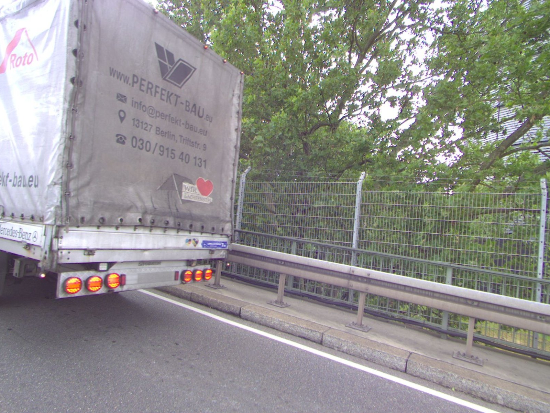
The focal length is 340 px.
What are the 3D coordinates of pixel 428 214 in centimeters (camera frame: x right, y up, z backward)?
(276, -14, -605)

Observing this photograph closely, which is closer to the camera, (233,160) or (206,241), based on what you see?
(206,241)

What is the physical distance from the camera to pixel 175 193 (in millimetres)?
3780

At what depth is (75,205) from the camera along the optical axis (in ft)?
8.99

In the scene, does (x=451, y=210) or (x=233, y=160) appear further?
(x=451, y=210)

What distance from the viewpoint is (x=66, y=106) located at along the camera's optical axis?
276 centimetres

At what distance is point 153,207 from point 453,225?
16.2 feet

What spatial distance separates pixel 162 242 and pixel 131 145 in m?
0.97

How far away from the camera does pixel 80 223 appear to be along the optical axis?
274 centimetres

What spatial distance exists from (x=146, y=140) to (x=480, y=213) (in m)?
5.17

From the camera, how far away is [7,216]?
3151 mm

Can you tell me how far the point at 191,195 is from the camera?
157 inches

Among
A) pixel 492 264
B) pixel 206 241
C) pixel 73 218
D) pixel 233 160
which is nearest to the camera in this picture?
pixel 73 218

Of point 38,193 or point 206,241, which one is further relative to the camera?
point 206,241

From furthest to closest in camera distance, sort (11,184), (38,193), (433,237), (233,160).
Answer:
(433,237) > (233,160) > (11,184) > (38,193)

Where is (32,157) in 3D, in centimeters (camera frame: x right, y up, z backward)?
(-207, 40, -293)

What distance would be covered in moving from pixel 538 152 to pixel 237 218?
6.99m

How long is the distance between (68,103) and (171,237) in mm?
1524

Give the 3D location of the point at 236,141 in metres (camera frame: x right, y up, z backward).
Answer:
(-0.51, 0.83, -4.53)

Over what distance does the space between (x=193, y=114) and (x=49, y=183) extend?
1.71 meters

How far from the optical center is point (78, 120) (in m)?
2.79

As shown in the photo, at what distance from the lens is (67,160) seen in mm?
2752

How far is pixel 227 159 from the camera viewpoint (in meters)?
4.45
